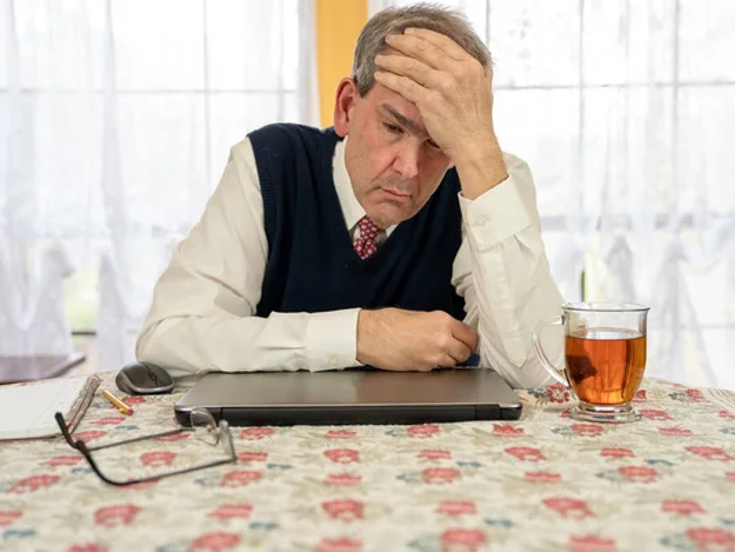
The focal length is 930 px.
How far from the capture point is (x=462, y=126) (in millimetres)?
1426

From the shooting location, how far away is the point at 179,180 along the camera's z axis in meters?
3.01

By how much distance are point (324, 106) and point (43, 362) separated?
1.16m

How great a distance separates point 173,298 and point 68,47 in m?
1.76

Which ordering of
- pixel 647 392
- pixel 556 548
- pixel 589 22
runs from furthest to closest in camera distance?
pixel 589 22, pixel 647 392, pixel 556 548

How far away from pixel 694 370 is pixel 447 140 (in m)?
1.94

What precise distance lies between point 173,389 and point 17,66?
6.89 feet

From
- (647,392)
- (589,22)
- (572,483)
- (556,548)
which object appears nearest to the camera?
(556,548)

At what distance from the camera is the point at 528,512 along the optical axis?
2.27ft

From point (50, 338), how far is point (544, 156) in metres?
1.70

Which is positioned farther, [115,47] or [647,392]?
[115,47]

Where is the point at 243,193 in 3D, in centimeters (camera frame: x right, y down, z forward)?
(-23, -15, 171)

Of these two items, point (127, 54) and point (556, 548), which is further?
point (127, 54)

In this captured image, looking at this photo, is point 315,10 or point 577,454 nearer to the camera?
point 577,454

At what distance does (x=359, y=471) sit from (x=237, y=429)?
0.21 meters

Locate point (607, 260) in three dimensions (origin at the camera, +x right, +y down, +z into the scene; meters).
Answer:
(0.77, -0.05, 2.98)

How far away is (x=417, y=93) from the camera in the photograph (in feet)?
4.76

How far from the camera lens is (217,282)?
162 centimetres

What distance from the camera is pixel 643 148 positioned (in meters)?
2.95

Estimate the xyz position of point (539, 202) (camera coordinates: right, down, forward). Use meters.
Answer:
(0.56, -0.24, 3.00)

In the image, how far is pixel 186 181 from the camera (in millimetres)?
3011

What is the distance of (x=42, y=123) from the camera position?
3004 mm

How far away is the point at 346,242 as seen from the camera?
1745 mm
